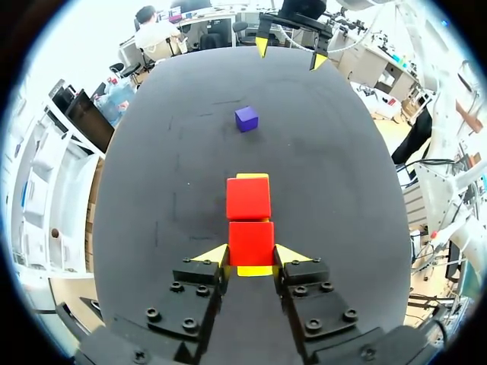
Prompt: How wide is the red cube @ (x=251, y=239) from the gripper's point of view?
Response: 3.0 cm.

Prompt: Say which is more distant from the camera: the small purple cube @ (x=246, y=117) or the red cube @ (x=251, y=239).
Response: The small purple cube.

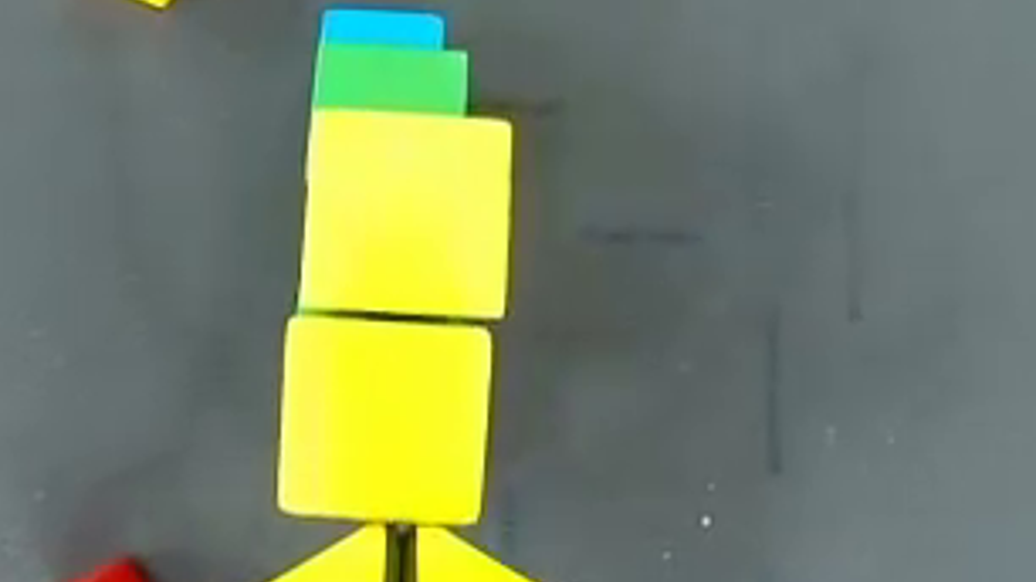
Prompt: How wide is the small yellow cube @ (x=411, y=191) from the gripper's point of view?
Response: 2.9 cm.

